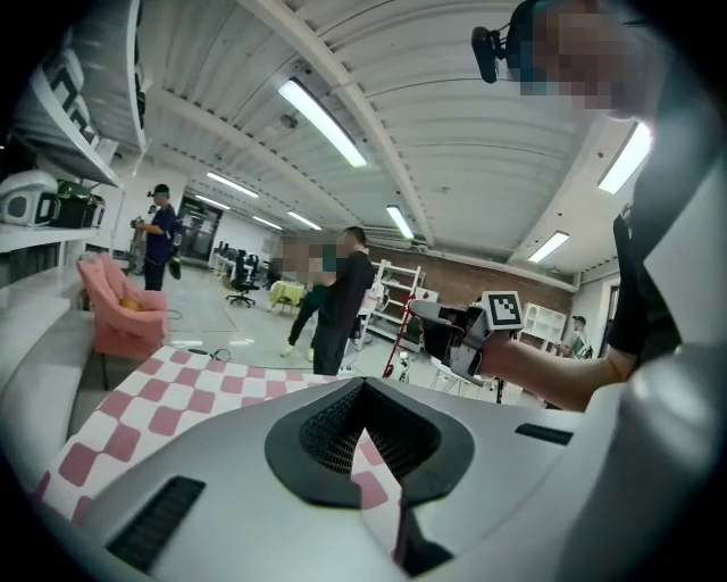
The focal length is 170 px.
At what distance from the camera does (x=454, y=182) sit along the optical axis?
195.6cm

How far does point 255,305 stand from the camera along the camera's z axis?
11.765 ft

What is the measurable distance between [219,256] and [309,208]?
317.7cm

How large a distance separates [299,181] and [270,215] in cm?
266.0

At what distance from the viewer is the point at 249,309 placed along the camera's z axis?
320.8 cm

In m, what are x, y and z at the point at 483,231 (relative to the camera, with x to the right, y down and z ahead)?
(2.363, -1.179, 2.841)

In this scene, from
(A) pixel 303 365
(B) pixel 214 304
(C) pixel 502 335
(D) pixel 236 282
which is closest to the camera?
(C) pixel 502 335

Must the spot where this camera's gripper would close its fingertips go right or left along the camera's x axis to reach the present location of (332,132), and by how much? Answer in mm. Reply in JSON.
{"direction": "left", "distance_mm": 299}

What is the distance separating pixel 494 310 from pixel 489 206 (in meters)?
2.87

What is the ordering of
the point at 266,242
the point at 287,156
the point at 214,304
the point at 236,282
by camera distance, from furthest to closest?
the point at 266,242, the point at 236,282, the point at 214,304, the point at 287,156

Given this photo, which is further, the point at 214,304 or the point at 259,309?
the point at 259,309

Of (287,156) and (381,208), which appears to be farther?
(381,208)

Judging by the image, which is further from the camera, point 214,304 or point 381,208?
point 381,208

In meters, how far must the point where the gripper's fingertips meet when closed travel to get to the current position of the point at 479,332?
0.21

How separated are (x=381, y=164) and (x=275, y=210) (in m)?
4.10

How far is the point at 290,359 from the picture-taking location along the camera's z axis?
6.701 ft

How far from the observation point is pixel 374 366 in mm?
2564

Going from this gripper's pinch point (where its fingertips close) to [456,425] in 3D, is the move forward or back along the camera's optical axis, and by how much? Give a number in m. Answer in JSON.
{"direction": "back", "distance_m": 0.050}

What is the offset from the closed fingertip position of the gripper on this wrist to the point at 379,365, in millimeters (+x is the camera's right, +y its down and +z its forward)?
(287, 1150, 2557)

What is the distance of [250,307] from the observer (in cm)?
337.0

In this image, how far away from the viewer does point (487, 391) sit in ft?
8.33

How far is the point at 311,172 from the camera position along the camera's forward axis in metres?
2.75

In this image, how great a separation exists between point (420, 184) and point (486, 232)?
1688 mm

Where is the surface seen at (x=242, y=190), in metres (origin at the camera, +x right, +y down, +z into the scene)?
(-2.654, -2.262, 3.048)

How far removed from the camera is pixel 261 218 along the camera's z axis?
15.505ft

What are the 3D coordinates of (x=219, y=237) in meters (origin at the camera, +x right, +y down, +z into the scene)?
(-4.422, -1.711, 4.330)

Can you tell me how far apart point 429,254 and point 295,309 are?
12.216ft
